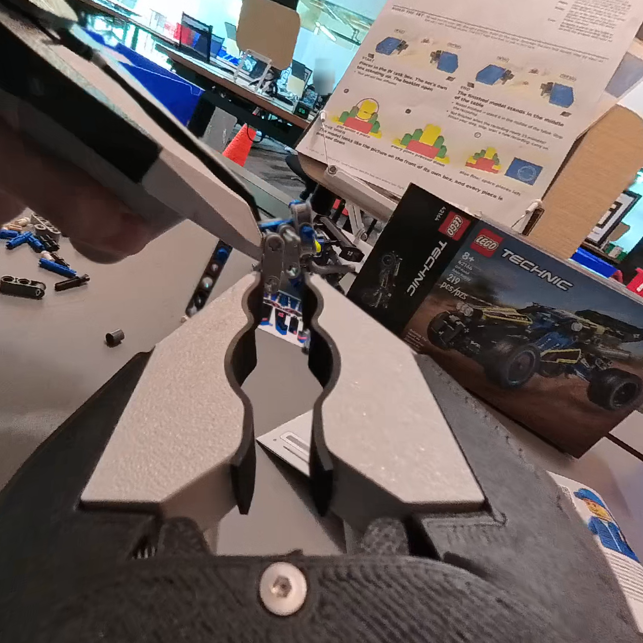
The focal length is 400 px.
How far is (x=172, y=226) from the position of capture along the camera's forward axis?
15.1 cm

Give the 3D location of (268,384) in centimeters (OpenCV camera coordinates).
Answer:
(-3.8, 4.2, 26.9)

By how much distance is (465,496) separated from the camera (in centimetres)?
6.8

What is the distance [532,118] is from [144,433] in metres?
0.54

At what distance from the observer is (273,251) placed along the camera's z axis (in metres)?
0.15

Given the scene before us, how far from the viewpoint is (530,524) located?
2.57 inches

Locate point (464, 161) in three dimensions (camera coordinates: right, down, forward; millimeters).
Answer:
(159, -185, 471)

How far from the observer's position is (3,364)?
18.1cm

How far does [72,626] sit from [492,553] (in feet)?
0.18

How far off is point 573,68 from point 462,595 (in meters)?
0.58

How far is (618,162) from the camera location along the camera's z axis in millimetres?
445

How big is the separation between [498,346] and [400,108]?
314 mm

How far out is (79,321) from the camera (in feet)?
0.75

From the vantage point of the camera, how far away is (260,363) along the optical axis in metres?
0.28

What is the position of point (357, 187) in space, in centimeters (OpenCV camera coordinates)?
(3.7, -15.9, 46.8)

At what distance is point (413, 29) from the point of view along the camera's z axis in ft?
1.67

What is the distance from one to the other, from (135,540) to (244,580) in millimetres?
19
